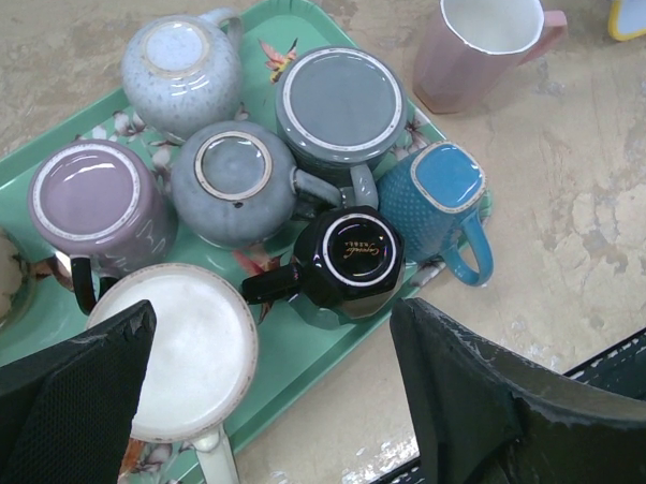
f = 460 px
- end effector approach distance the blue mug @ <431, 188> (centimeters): 15.1
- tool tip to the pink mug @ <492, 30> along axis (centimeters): 32.2
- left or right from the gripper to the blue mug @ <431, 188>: right
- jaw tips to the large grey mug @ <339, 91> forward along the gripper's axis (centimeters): 23.5
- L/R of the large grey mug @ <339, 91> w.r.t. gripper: right
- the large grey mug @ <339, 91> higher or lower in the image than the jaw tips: higher
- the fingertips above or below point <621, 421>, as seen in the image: above
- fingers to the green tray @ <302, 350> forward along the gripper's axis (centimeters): 10.1
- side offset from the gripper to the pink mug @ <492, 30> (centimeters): 17.1 right
